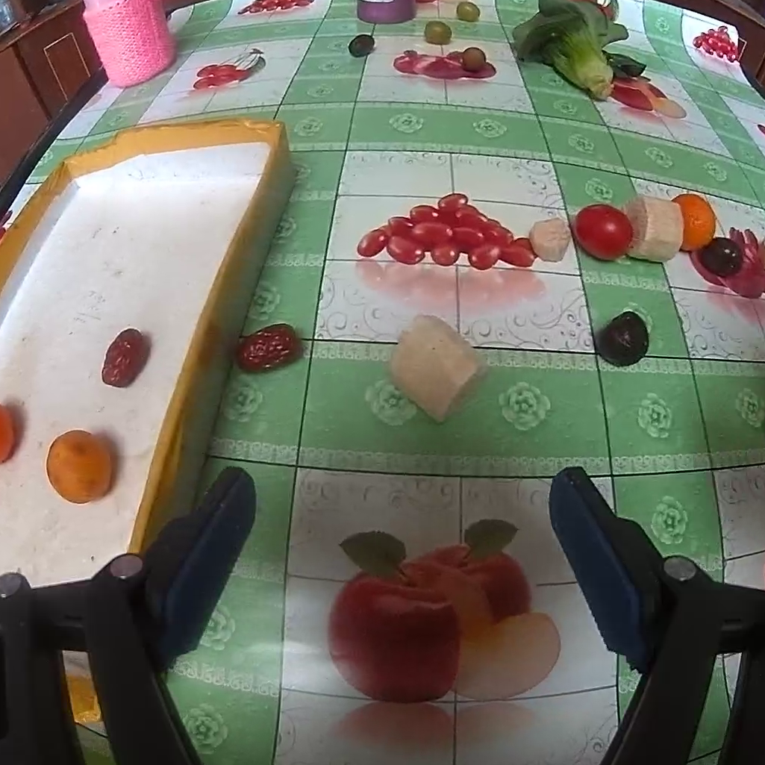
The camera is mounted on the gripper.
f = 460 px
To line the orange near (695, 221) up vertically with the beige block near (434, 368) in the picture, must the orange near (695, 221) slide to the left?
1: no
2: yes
2
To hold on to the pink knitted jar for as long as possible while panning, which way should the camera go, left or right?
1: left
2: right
1
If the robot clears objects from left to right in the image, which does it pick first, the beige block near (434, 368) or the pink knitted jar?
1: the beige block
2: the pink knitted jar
2
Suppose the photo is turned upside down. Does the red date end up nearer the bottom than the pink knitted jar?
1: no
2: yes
1
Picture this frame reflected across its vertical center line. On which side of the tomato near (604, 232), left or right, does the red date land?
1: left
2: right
2
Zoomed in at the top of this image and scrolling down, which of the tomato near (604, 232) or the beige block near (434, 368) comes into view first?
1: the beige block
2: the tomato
2
